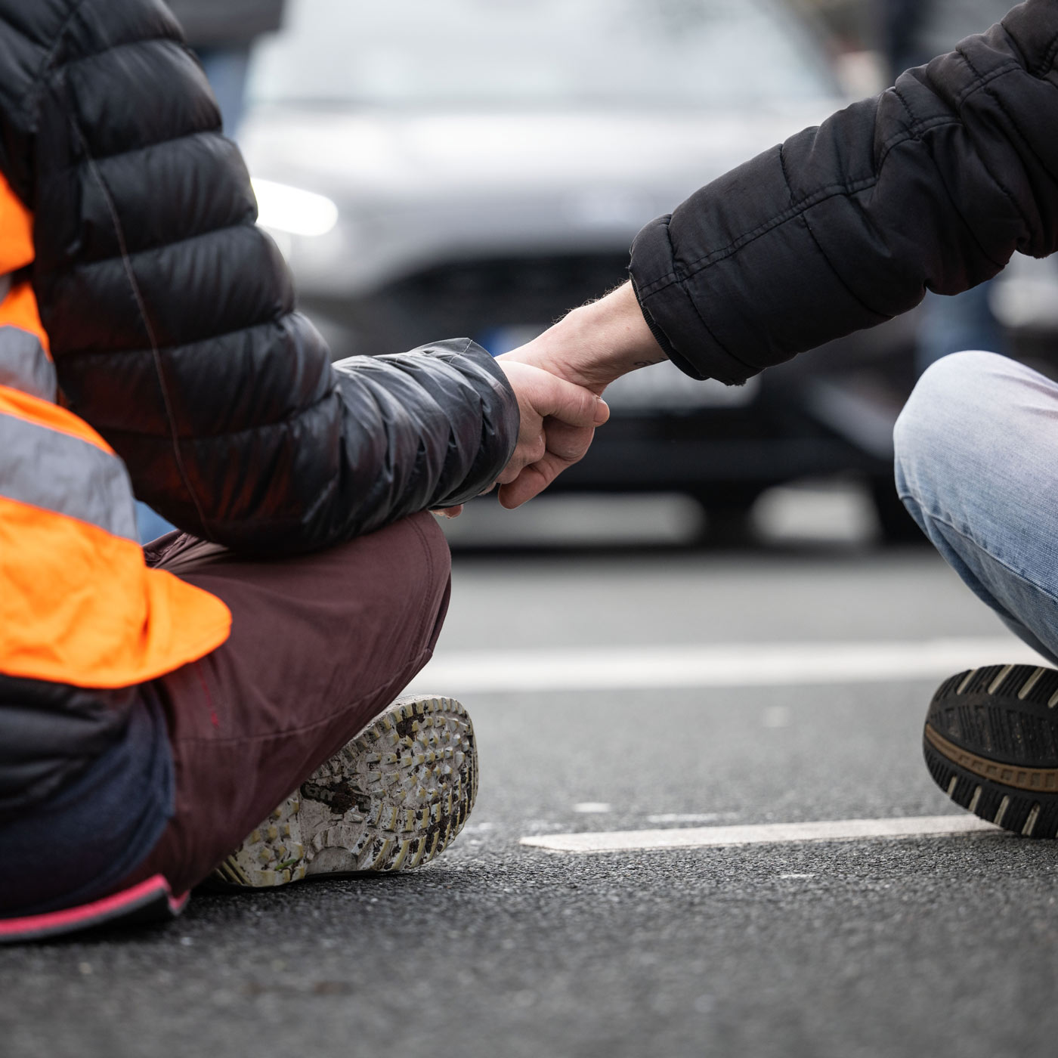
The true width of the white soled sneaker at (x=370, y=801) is 0.10 m.
